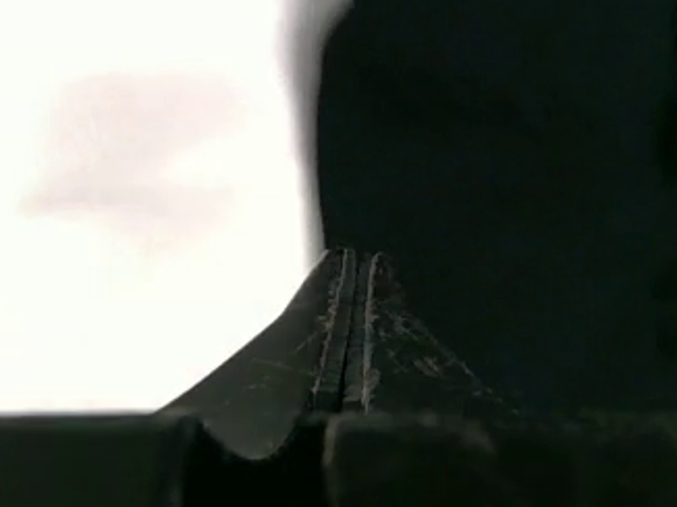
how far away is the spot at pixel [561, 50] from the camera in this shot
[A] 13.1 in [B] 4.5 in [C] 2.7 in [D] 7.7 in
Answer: D
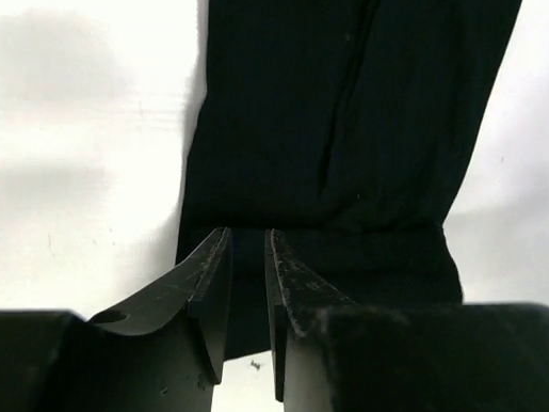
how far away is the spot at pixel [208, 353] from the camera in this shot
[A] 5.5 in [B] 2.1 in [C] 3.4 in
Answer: C
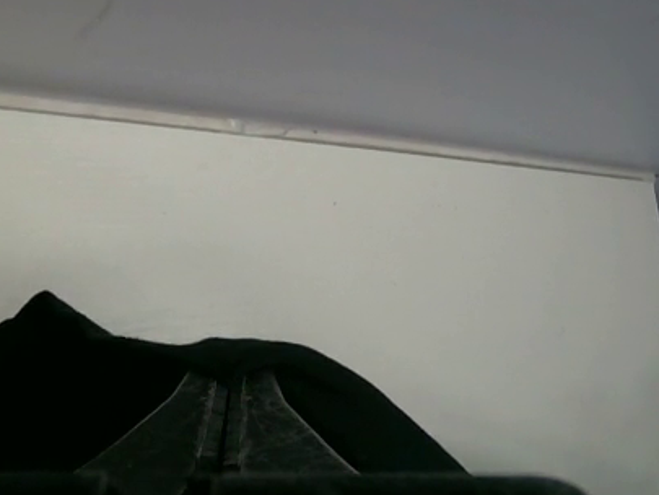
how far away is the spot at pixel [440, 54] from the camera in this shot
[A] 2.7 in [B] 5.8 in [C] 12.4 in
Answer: C
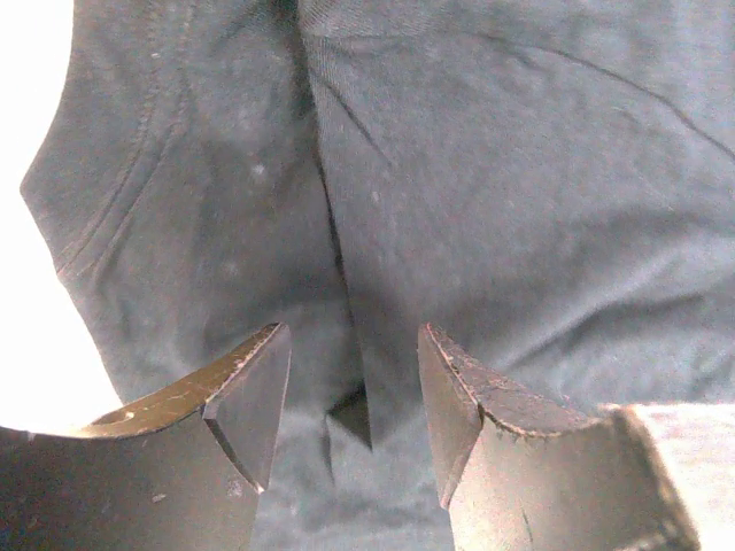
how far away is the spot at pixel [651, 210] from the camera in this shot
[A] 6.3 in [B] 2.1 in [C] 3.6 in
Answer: A
